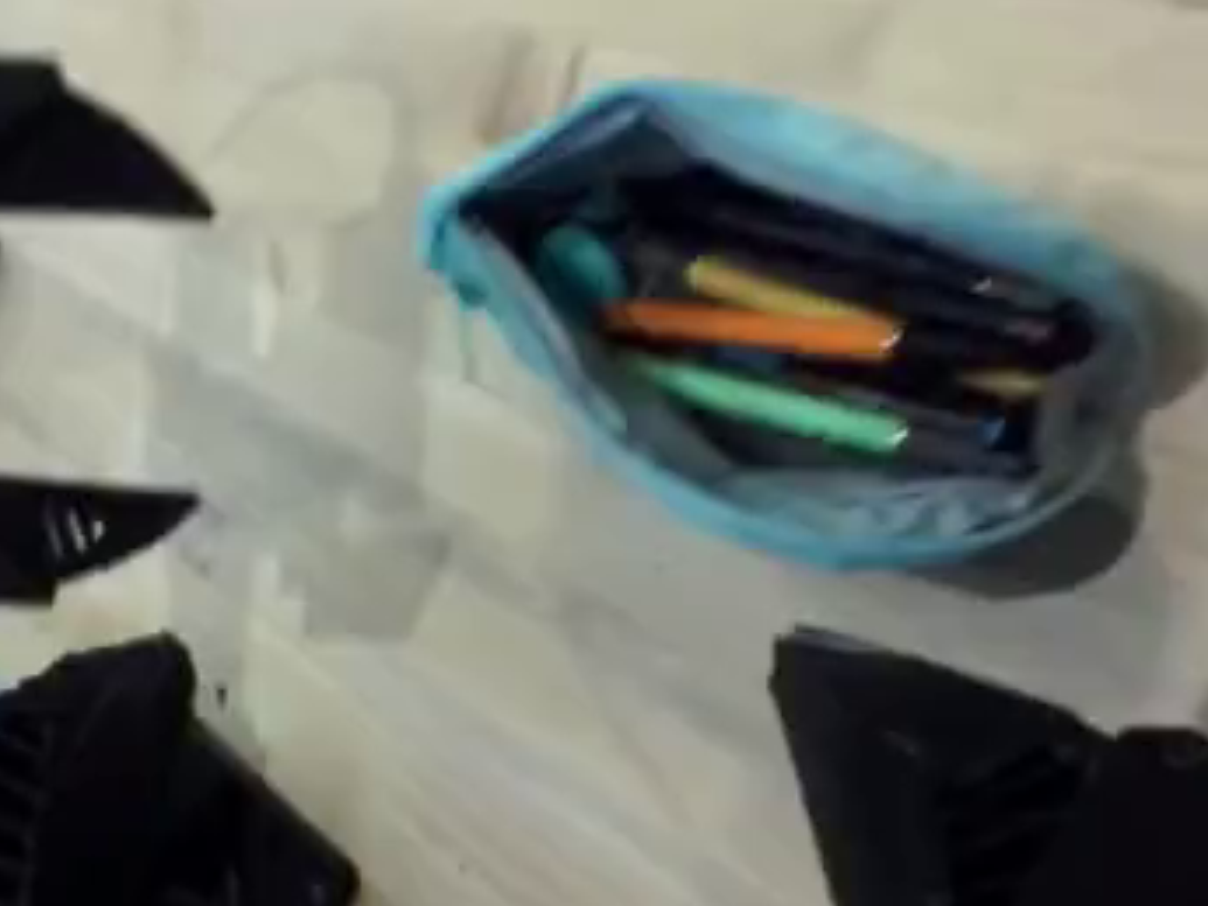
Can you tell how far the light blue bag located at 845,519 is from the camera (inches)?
12.7
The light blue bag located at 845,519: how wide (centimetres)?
10.3
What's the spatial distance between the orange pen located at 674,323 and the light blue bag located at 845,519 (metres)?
0.101
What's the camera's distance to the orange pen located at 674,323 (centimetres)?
39.5
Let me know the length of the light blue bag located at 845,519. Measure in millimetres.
191
